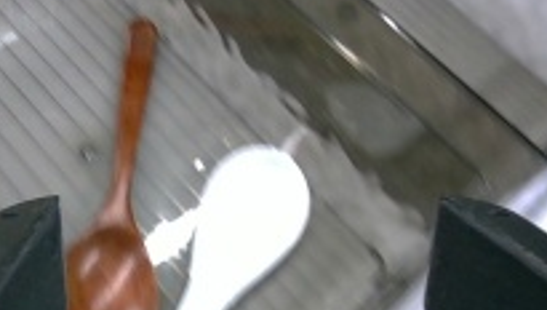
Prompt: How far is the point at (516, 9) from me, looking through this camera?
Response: About 0.363 m from the camera.

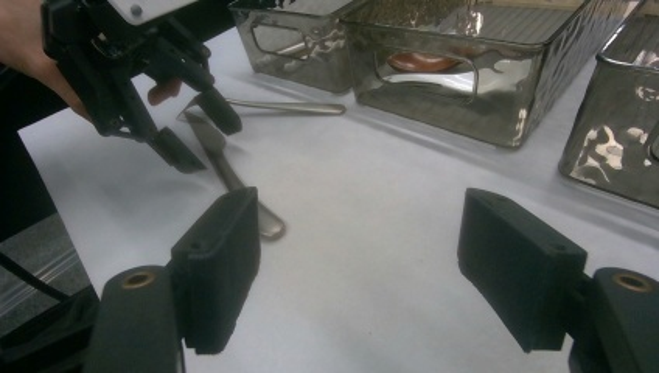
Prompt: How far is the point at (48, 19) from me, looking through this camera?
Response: About 0.191 m from the camera.

